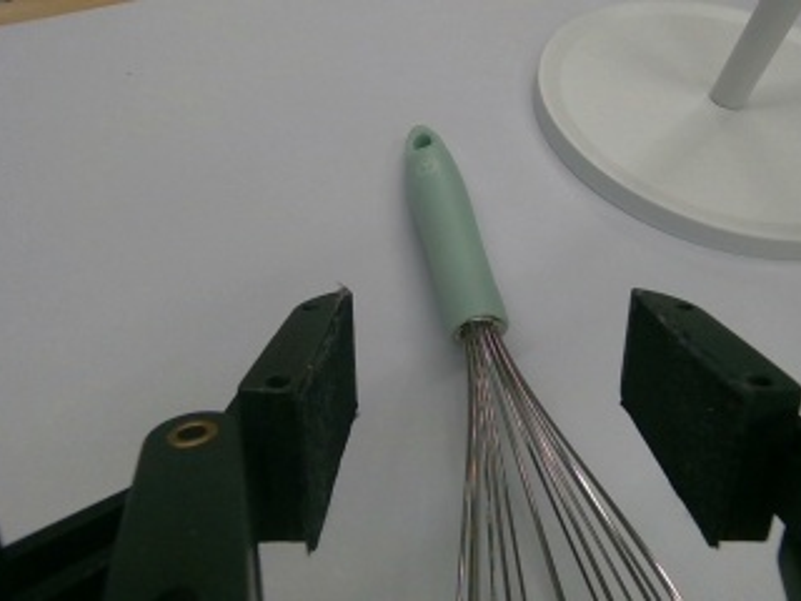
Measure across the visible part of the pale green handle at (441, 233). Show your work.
Physical size ≈ 2.2 cm
Edges: (423, 240), (475, 223)
Size in the image = √((475 - 423)² + (240 - 223)²) = 55 px
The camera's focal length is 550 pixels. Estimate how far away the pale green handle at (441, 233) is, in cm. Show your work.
Depth = focal length × physical size / size in the image = 550 × 2.2 / 55 = 22.0 cm
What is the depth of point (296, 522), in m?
0.074
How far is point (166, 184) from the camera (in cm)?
25.1
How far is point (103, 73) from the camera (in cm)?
29.7
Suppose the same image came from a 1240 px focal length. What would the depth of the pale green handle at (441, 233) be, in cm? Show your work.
Depth = focal length × physical size / size in the image = 1240 × 2.2 / 55 = 49.6 cm
